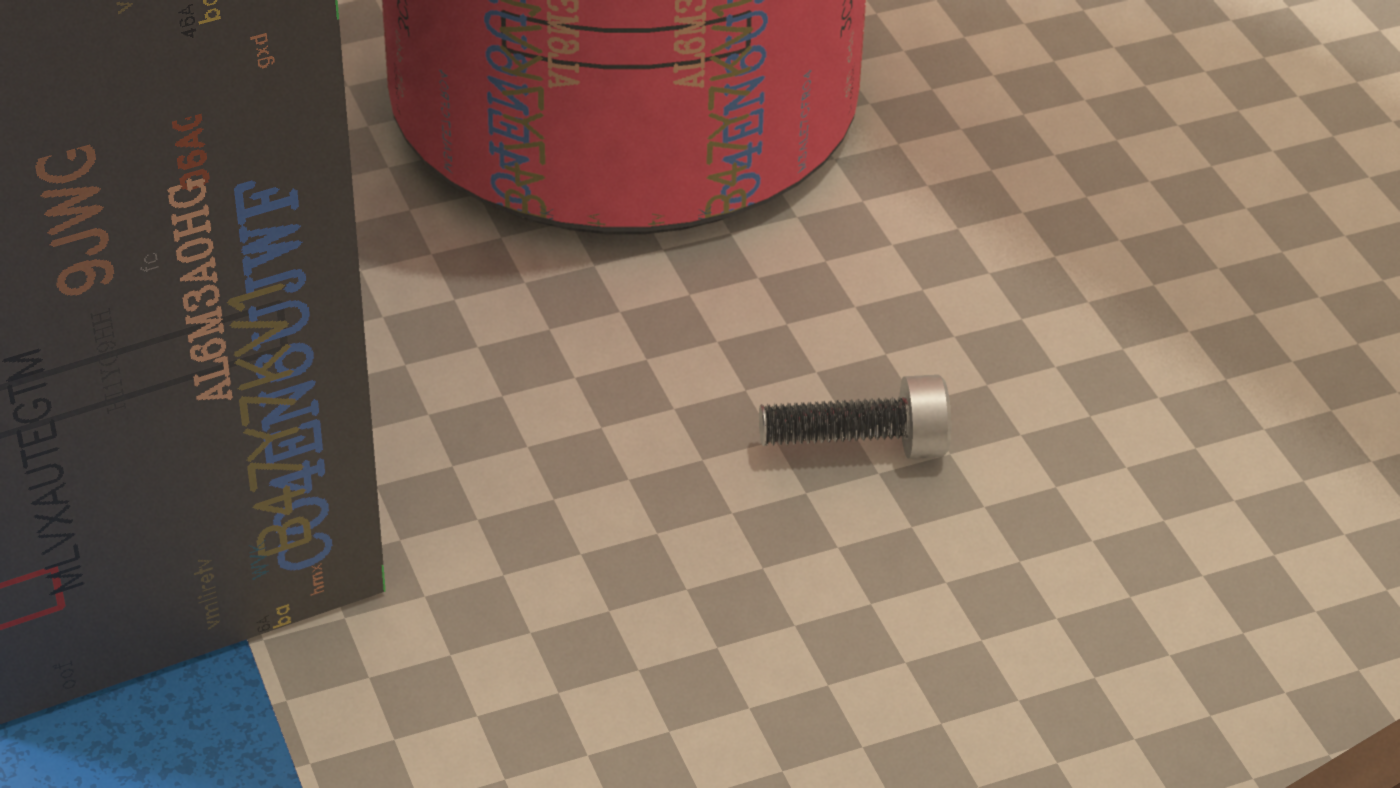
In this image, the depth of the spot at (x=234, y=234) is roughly 324 mm.
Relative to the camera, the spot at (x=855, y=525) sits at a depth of 387 mm.
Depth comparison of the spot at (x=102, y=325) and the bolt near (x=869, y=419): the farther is the bolt near (x=869, y=419).
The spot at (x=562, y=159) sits 416 mm from the camera.
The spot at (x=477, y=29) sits 406 mm from the camera.
